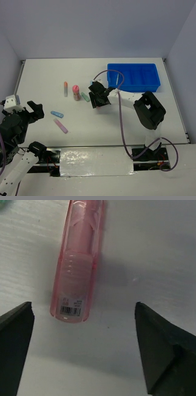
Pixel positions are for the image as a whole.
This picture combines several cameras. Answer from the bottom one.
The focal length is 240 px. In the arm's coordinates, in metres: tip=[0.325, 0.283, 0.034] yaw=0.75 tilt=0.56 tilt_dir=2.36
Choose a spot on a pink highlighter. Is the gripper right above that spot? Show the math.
Pink highlighter: at (80, 264)
Going straight down, the gripper lands at: (84, 304)
Gap right in the picture ≈ -0.002 m
Gap up in the picture ≈ 0.025 m
Picture right, in the arm's axes = (cos(yaw), sin(yaw)) = (cos(0.75), sin(0.75)) = (0.732, 0.682)
Picture up, in the arm's axes = (-sin(yaw), cos(yaw)) = (-0.682, 0.732)
Move = gap right × picture right + gap up × picture up = -0.002 × (0.732, 0.682) + 0.025 × (-0.682, 0.732) = (-0.019, 0.017) m
New position = tip + move = (0.325, 0.283) + (-0.019, 0.017) = (0.306, 0.300) m
Length of the move = √((-0.019)² + 0.017²) = 0.025 m
Lined up (within 0.02 m)? 0.025 ≥ 0.02, so no
